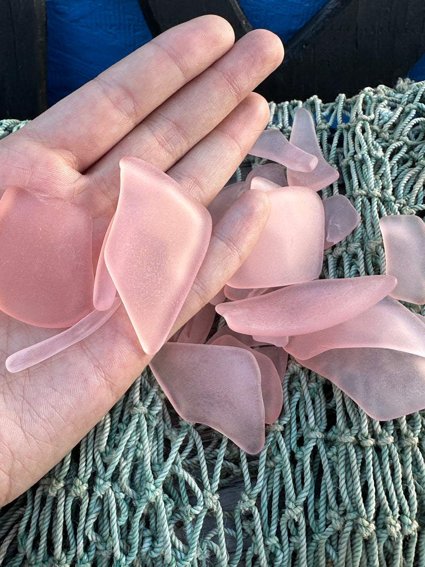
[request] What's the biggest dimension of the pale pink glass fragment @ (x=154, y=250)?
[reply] approximately 5.9 cm
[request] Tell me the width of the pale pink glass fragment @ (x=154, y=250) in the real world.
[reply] approximately 3.2 cm
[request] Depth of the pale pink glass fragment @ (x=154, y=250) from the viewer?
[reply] approximately 24.2 cm
